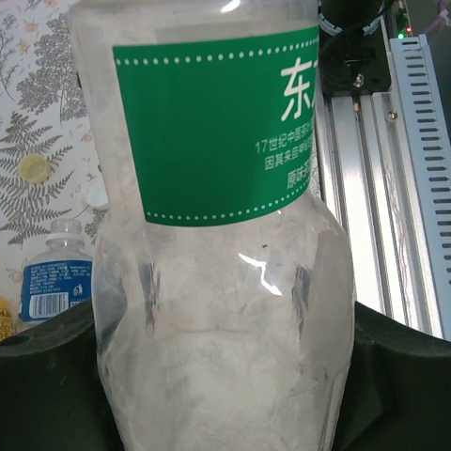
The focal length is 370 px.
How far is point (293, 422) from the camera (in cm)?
7.3
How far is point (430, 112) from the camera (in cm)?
38.0
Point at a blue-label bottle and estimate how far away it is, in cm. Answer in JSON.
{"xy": [61, 277], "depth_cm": 29.4}
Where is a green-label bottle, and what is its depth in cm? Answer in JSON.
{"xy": [216, 141], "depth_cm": 5.4}
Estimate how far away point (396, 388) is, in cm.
6.3
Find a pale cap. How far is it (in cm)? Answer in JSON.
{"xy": [97, 193], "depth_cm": 37.8}
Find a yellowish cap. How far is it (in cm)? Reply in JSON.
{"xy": [36, 169], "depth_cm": 38.9}
